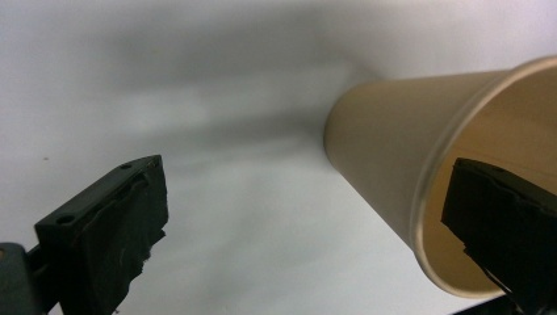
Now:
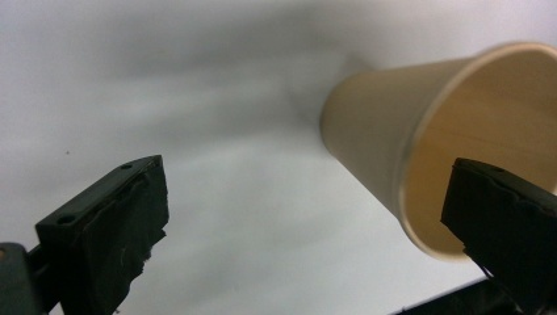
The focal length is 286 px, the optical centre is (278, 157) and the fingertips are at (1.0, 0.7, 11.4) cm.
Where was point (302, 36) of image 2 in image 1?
[308, 41]
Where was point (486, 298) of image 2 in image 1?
out of view
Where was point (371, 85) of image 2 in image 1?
[382, 99]
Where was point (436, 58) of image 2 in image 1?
[450, 70]
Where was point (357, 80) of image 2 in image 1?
[365, 90]
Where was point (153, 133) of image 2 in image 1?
[149, 144]
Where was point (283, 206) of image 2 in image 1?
[283, 222]
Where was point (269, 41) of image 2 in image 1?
[274, 46]
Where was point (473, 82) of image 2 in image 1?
[502, 97]
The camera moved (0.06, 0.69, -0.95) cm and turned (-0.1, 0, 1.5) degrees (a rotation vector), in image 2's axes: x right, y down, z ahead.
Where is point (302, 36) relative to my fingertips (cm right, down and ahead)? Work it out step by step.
Same point in image 1: (308, 41)
Lens distortion: small
Without the rotation = (308, 41) rotated by (0.1, 0, -1.5) degrees = (305, 40)
Disparity in y = 40 - 36 = 4 px, too small to triangulate
Depth ~ 14.2 cm
Right of the camera = (x - centre x) * depth / focal length = (302 - 278) * 14.2 / 286 = 1.2 cm
Down from the camera = (y - centre y) * depth / focal length = (36 - 157) * 14.2 / 286 = -6.0 cm
Offset = (right, down, depth) - fingertips = (1.2, -6.0, 14.2) - (1.0, 0.7, 11.4) = (0.2, -6.7, 2.8) cm
Is that point where the fingertips would close? no
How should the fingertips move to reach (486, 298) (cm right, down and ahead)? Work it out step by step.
Same point in image 1: out of view, so can't triangulate
Depth ~ 23.4 cm
Right of the camera ~ 17.2 cm
Down from the camera ~ 11.7 cm
Offset = (right, down, depth) - fingertips = (17.2, 11.7, 23.4) - (1.0, 0.7, 11.4) = (16.2, 11.0, 12.0) cm
Is that point where the fingertips would close? no
